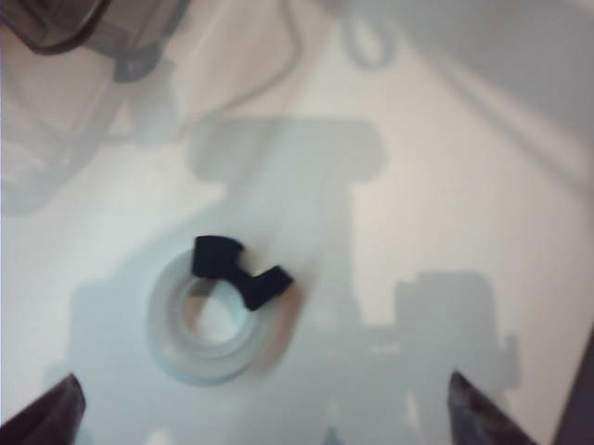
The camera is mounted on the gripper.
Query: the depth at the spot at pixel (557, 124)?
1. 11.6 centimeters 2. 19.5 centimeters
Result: 2. 19.5 centimeters
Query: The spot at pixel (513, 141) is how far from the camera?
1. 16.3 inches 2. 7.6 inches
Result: 2. 7.6 inches
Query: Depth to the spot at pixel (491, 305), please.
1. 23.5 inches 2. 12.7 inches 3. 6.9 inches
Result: 3. 6.9 inches
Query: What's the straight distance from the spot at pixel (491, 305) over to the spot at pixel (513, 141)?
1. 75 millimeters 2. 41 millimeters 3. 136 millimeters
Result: 1. 75 millimeters
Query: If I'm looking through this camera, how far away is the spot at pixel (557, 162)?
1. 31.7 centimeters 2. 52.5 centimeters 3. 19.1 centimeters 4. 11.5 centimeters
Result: 3. 19.1 centimeters
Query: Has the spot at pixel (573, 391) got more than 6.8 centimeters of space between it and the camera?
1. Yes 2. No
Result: 1. Yes
